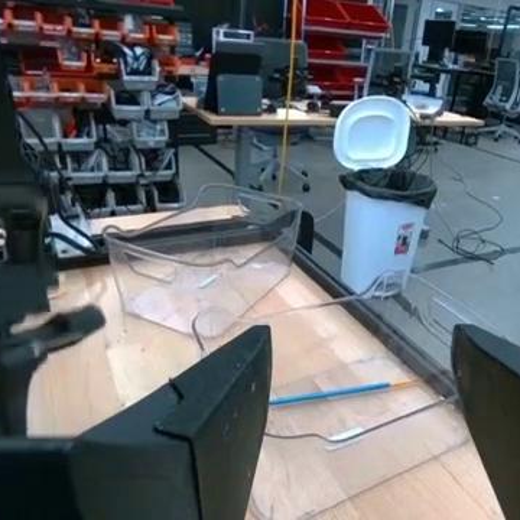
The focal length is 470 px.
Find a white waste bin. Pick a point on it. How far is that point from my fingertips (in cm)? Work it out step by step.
Where the fingertips would meet: at (361, 341), depth ~ 10.9 cm
White waste bin: at (389, 194), depth ~ 209.7 cm
Ahead = object depth - fingertip depth = 209.7 - 10.9 = 198.8 cm
Right of the fingertips ~ 31.7 cm
Down from the fingertips ~ -32.3 cm
Total distance = sqrt(ahead**2 + right**2 + down**2) = sqrt(198.8**2 + 31.7**2 + (-32.3)**2) = 203.9 cm
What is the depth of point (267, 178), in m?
3.418
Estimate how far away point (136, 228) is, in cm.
79.2
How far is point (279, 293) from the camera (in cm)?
66.9
